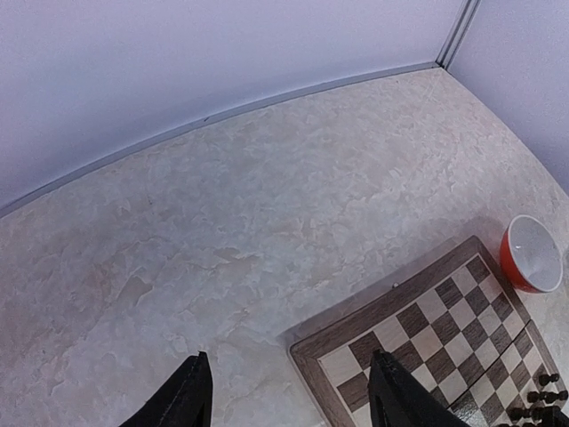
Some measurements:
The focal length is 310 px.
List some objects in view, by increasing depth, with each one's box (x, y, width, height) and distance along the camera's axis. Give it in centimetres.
- wooden chessboard: [291, 237, 266, 190], 30.0 cm
- orange and white bowl: [500, 215, 63, 78], 36.4 cm

